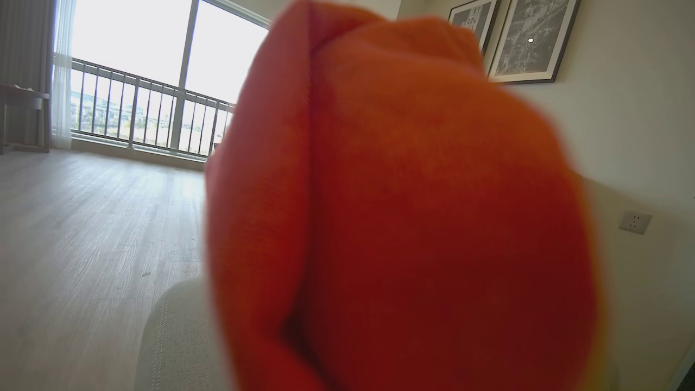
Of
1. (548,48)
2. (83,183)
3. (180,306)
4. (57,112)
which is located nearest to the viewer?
(180,306)

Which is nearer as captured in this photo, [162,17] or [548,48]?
[548,48]

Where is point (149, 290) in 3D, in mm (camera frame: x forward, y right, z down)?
(949, -708, 341)

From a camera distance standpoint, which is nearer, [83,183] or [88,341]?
[88,341]

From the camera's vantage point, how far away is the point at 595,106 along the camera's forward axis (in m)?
1.121

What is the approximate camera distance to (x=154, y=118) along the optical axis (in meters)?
2.893

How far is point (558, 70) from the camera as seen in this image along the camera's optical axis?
4.179 ft

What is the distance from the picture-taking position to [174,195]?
1.971 m

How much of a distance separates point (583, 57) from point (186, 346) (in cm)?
175.9

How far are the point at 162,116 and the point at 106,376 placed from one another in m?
3.025

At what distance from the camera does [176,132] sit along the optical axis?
3.030 metres

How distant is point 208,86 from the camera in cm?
309.9

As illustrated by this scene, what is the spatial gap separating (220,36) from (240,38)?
21.9 centimetres

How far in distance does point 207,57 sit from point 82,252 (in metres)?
2.720

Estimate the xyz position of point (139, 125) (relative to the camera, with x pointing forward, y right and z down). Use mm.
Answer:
(2839, -2219, -745)

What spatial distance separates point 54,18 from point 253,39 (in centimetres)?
175.4

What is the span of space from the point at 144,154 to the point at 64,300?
8.006 feet

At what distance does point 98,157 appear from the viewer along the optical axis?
2.500 metres

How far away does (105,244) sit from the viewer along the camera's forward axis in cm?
115.7

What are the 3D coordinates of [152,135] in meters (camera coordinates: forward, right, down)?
(2.919, -2.136, -0.656)

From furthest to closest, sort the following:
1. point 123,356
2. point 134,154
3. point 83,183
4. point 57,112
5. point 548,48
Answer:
point 134,154 > point 57,112 > point 83,183 > point 548,48 > point 123,356

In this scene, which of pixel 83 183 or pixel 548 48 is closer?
pixel 548 48

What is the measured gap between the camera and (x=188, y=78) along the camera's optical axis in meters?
2.983
